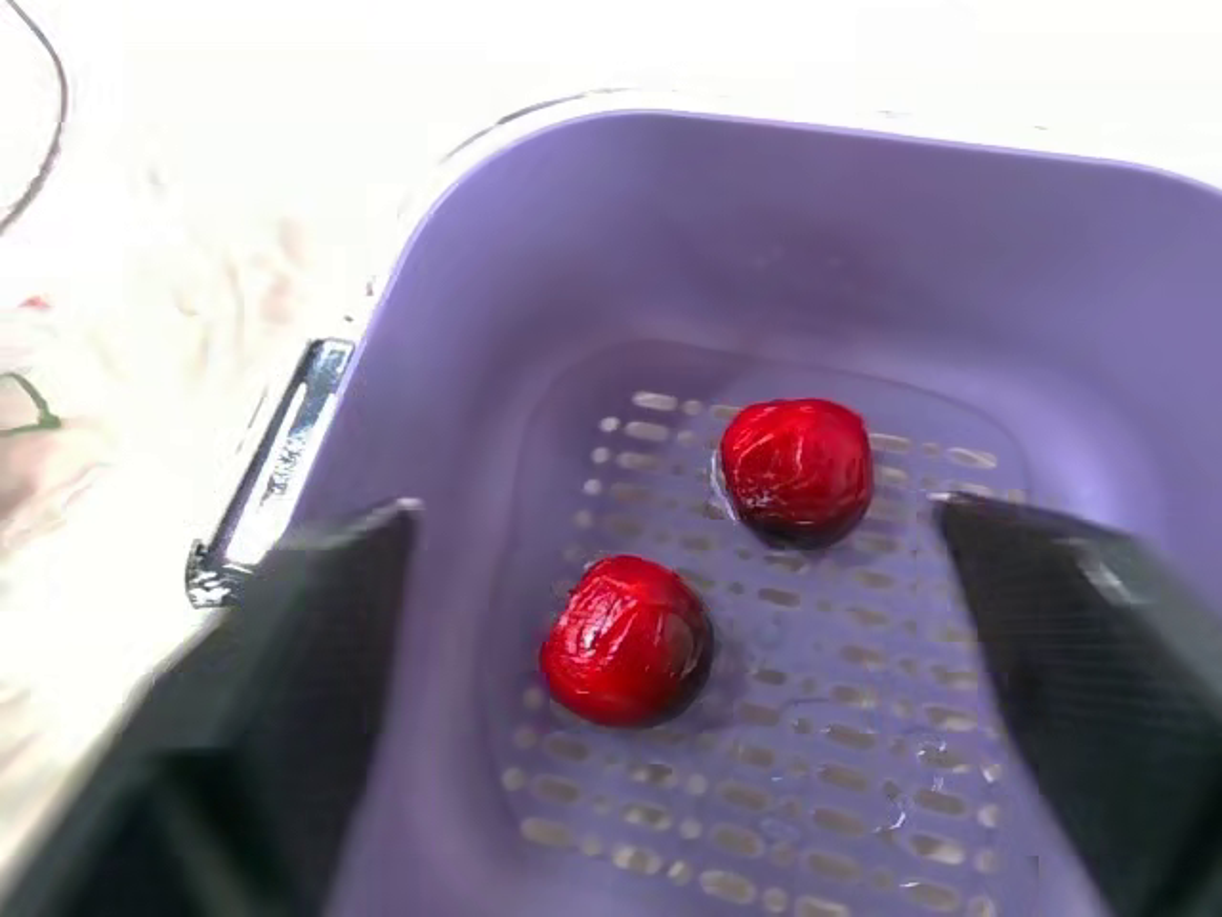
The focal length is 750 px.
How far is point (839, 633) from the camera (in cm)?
15.1
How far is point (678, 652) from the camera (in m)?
0.14
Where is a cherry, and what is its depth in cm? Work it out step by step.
Pixel: (625, 654)
Opposite edges: (591, 721), (671, 572)
Size in the image = √((671 − 591)² + (721 − 572)²) = 169 px
Physical size ≈ 3.2 cm
Distance = focal length × physical size / size in the image = 750 × 3.2 / 169 = 14.2 cm
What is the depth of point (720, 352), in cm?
16.8
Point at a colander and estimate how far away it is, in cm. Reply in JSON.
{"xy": [631, 272], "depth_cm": 15.4}
